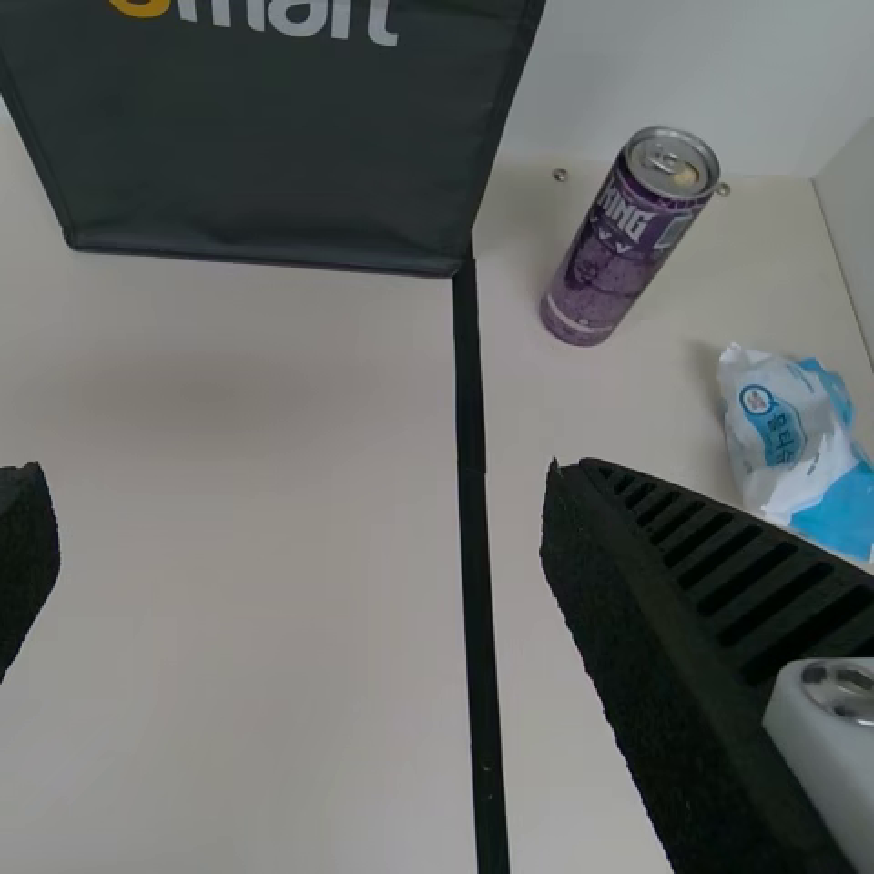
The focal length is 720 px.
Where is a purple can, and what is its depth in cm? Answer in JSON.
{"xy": [663, 177], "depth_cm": 39.8}
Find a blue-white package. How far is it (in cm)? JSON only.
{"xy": [800, 468], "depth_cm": 43.0}
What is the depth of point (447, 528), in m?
0.459
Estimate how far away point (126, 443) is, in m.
0.467
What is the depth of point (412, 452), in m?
0.479
